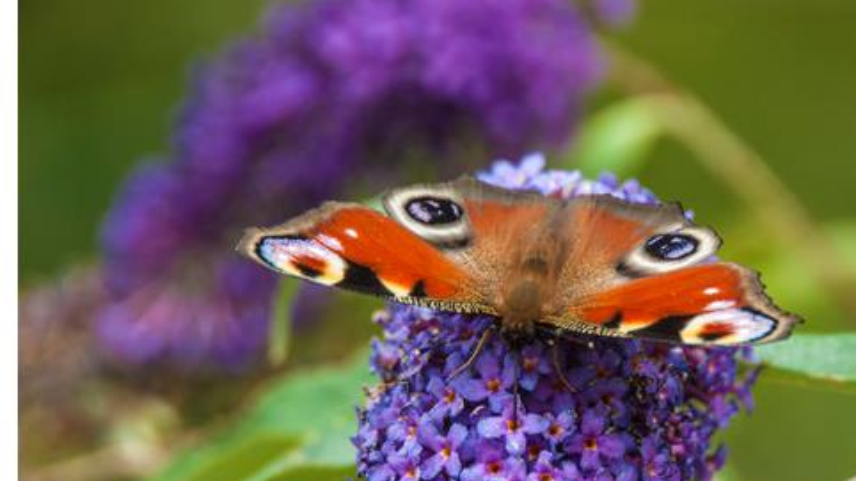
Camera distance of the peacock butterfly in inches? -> Approximately 9 inches.
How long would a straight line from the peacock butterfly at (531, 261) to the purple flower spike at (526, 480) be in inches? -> Approximately 1 inch.
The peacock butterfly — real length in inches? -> Looks like 2 inches.
